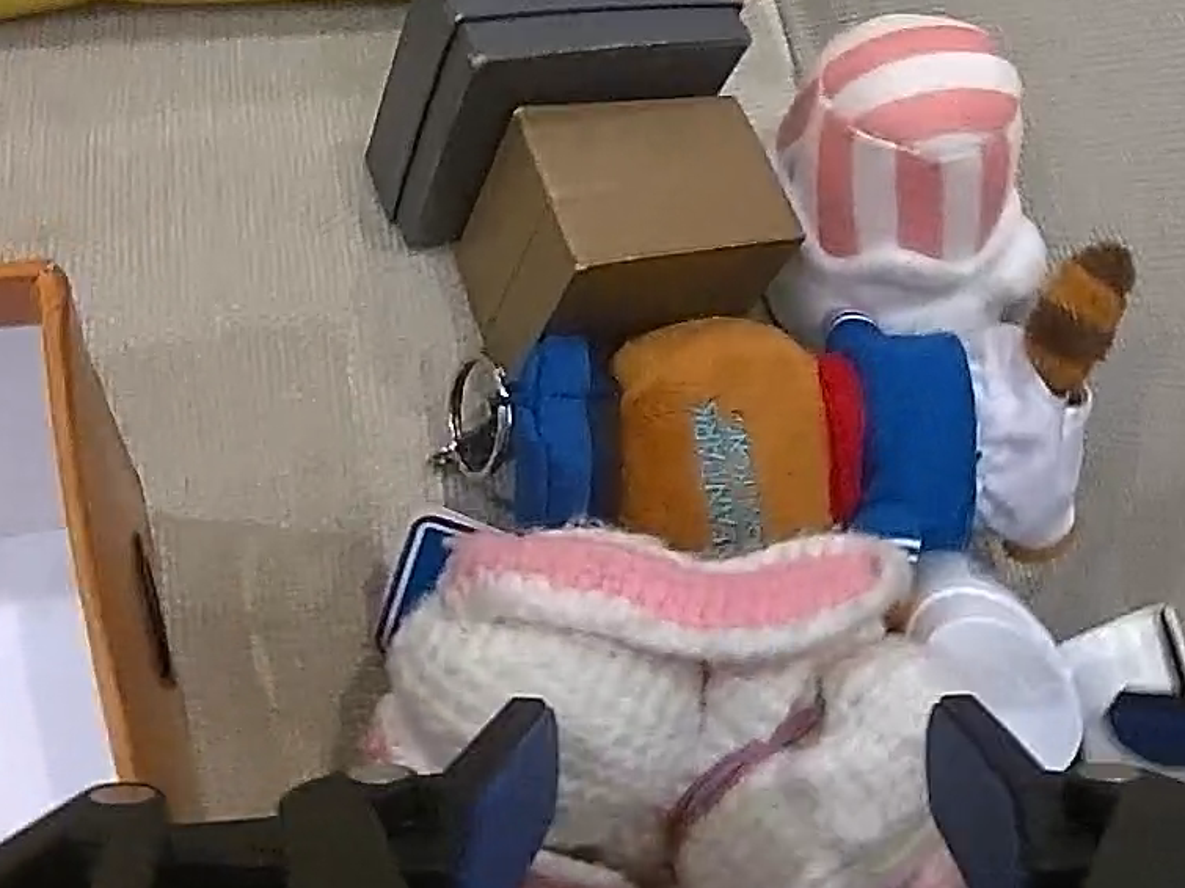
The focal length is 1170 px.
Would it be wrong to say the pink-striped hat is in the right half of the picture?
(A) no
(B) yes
(A)
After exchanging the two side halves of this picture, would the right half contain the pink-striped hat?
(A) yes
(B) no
(B)
